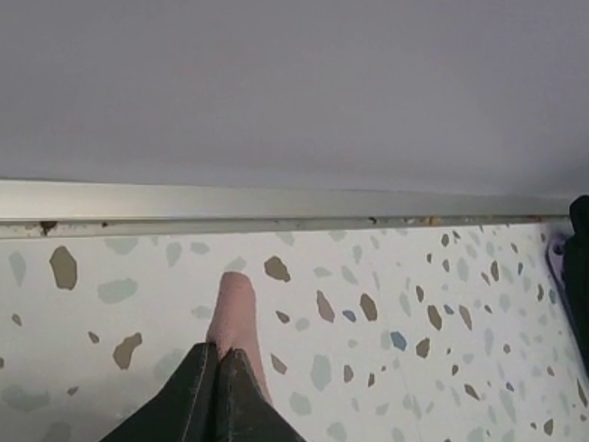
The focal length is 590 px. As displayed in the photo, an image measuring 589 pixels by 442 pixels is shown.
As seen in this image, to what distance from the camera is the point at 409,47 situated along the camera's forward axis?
0.256 meters

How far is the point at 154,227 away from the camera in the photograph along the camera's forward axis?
318mm

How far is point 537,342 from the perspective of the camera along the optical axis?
0.518 metres

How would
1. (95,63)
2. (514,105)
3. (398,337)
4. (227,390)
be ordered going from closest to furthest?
(227,390) → (95,63) → (514,105) → (398,337)

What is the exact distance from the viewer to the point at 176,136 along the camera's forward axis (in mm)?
272

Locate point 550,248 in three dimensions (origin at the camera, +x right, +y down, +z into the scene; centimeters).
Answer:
(25.2, 2.8, 59.5)

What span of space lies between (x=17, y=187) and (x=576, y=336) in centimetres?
51.4

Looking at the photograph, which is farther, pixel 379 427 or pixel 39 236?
pixel 379 427

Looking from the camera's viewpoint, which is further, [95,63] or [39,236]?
[39,236]

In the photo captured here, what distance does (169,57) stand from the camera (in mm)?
211

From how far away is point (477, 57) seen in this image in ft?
0.930

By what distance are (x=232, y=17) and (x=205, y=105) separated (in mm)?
59

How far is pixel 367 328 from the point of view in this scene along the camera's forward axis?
0.378 m

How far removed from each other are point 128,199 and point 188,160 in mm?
39

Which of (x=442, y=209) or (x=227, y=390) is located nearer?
(x=227, y=390)

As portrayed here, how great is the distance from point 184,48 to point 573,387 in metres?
0.482

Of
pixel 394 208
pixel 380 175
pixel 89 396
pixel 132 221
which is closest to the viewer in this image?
pixel 89 396

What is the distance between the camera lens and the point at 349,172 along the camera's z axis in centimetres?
40.9

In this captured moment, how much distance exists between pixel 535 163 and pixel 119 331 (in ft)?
1.315

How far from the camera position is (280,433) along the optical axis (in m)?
0.088

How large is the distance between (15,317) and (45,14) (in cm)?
12.7

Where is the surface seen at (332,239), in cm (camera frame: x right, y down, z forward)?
(2.4, 1.3, 38.6)

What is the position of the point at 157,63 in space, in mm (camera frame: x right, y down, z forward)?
(-50, -56, 211)
